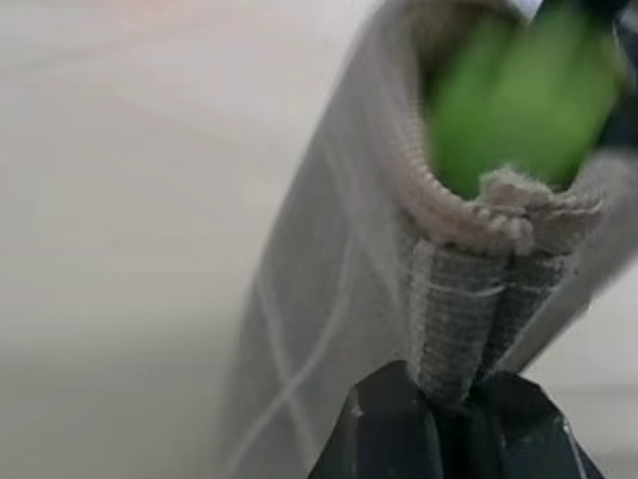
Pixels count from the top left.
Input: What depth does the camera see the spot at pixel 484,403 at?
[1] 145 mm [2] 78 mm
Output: 2
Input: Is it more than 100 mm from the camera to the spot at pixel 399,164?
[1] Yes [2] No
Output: 2
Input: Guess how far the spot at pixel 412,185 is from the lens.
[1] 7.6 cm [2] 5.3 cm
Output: 1
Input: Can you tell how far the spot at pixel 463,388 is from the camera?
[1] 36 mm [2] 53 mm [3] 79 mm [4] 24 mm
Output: 3
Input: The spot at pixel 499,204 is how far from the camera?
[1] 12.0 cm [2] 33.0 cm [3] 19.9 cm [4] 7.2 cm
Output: 4
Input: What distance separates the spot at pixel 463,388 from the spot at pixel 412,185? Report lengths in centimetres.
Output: 2.0 cm
